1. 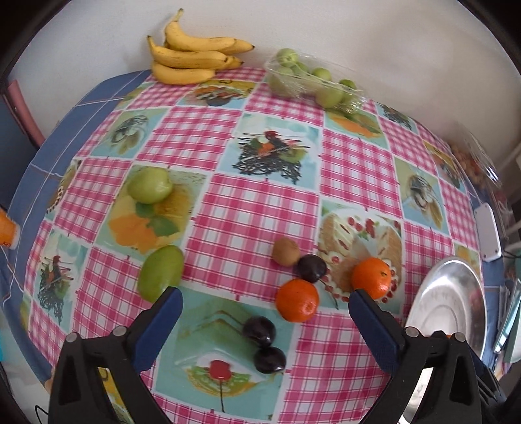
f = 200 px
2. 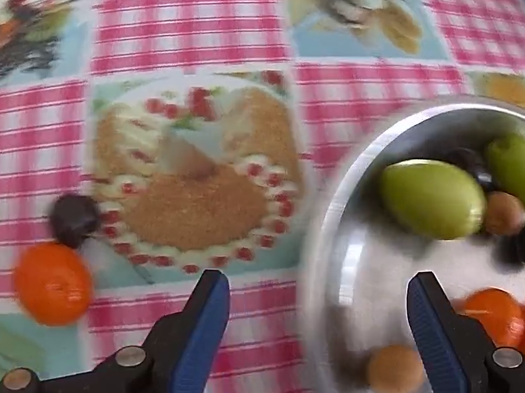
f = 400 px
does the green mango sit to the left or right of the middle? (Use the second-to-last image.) left
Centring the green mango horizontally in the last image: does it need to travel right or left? left
